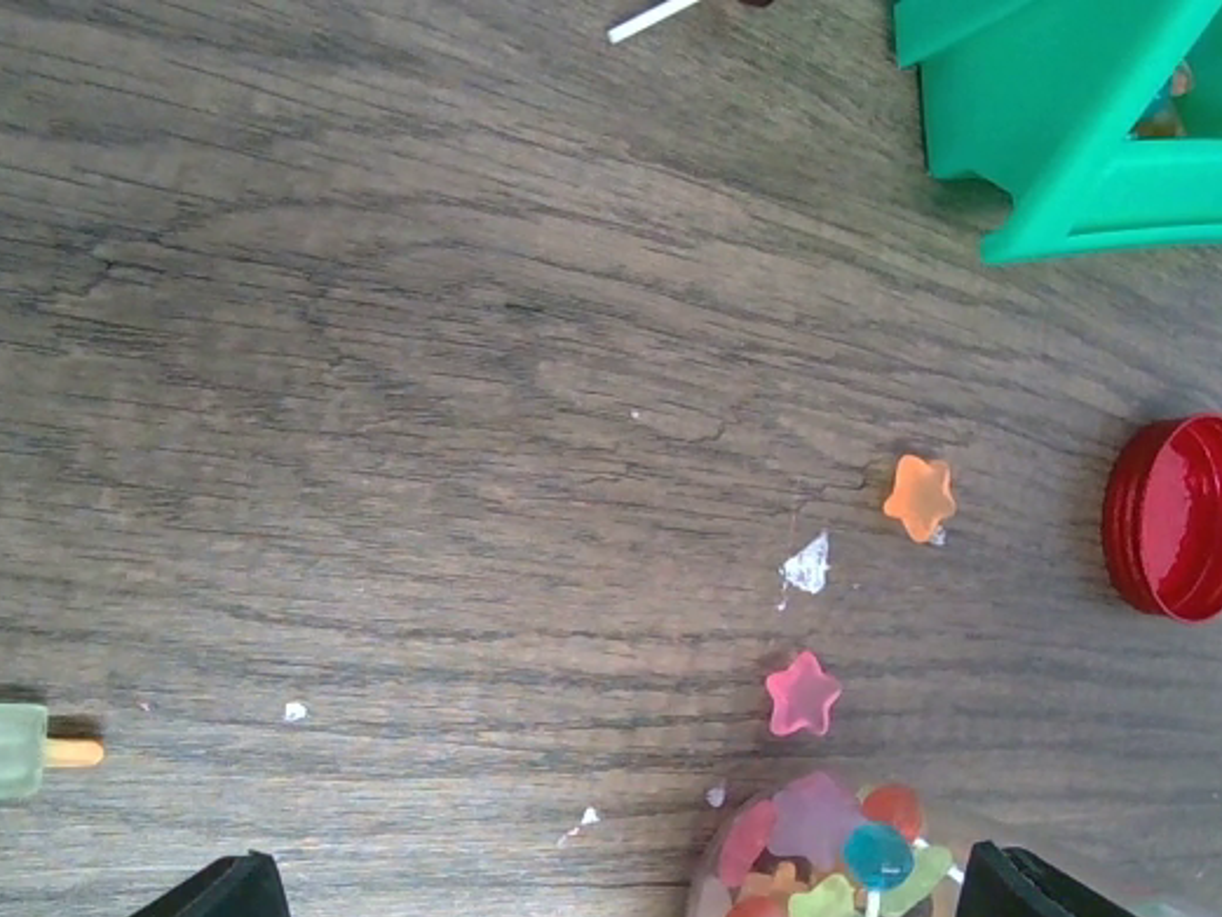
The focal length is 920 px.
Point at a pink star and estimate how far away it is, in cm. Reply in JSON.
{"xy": [805, 690], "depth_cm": 22.3}
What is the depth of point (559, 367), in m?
0.19
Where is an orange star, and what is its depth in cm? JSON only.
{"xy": [920, 503], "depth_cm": 23.7}
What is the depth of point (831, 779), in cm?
21.8
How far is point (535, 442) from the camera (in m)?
0.19
